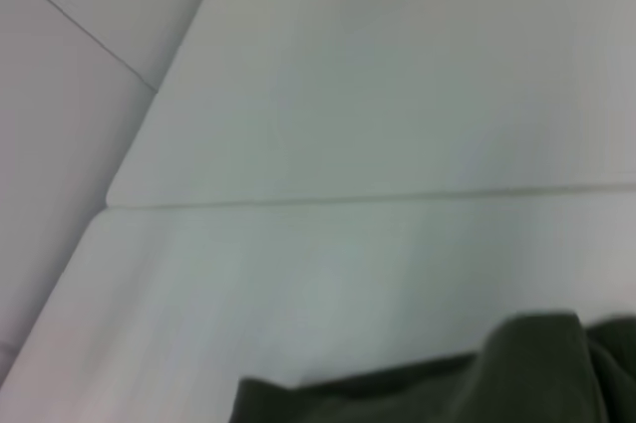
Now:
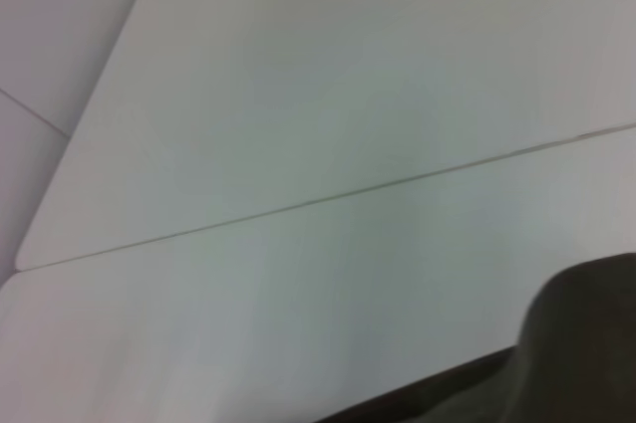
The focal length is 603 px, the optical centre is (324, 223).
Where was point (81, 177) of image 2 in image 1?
[164, 133]
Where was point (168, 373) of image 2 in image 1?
[225, 319]
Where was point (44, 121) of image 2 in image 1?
[136, 76]
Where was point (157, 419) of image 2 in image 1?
[213, 353]
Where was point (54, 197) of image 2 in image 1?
[140, 147]
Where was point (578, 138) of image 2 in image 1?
[563, 191]
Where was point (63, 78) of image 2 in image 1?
[154, 36]
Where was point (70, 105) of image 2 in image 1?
[158, 62]
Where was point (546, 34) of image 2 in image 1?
[561, 90]
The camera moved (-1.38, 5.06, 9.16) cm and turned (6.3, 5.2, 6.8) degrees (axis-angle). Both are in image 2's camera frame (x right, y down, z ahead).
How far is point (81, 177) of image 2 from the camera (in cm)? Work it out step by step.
Same point in image 1: (164, 133)
Lens distortion: small
Corrected for the turn = (164, 133) rotated by (-6.3, -5.2, -6.8) degrees = (100, 221)
Disparity in y = 221 - 177 = 44 px
Pixels from centre = 221 - 223 = -2 px
Depth = (focal length * move down - pixels from centre * move ahead) / disparity = (603 * 5.06 - (-2) * 9.16) / 44 = (3051.18 - (-18.32)) / 44 = 3069.5 / 44 = 69.8 cm
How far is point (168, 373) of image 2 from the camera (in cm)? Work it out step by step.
Same point in image 1: (225, 319)
Lens distortion: small
Corrected for the turn = (225, 319) rotated by (-6.3, -5.2, -6.8) degrees = (181, 406)
Disparity in y = 406 - 373 = 33 px
Pixels from centre = 406 - 223 = 183 px
Depth = (focal length * move down - pixels from centre * move ahead) / disparity = (603 * 5.06 - 183 * 9.16) / 33 = (3051.18 - 1676.28) / 33 = 1374.9 / 33 = 41.7 cm
